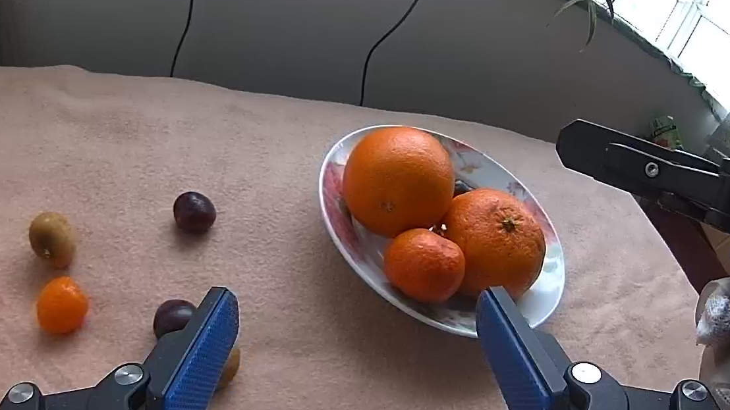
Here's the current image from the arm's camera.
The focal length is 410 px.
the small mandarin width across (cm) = 4.1
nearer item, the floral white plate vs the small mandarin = small mandarin
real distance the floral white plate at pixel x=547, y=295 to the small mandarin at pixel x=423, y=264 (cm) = 10.9
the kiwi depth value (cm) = 15.8
